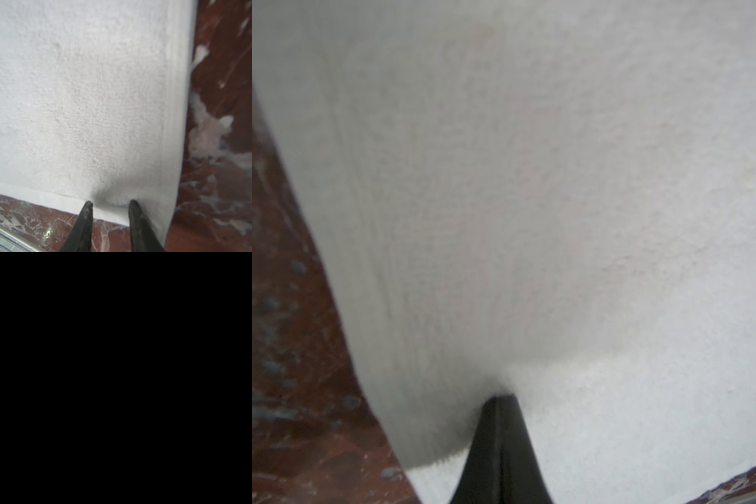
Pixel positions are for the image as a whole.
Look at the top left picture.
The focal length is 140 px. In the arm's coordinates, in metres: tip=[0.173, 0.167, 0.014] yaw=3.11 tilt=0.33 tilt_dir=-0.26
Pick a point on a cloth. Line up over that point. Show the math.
Cloth: at (43, 87)
Going straight down, the gripper lands at: (109, 203)
Gap right in the picture ≈ -0.038 m
Gap up in the picture ≈ 0.071 m
Picture right, in the arm's axes = (cos(yaw), sin(yaw)) = (cos(3.11), sin(3.11)) = (-1.000, 0.032)
Picture up, in the arm's axes = (-sin(yaw), cos(yaw)) = (-0.032, -1.000)
Move = gap right × picture right + gap up × picture up = -0.038 × (-1.000, 0.032) + 0.071 × (-0.032, -1.000) = (0.036, -0.072) m
Goal = tip + move = (0.173, 0.167) + (0.036, -0.072) = (0.209, 0.095) m
Length of the move = √(0.036² + (-0.072)²) = 0.080 m
Lined up to begin with (within 0.02 m)? 0.080 ≥ 0.02, so no
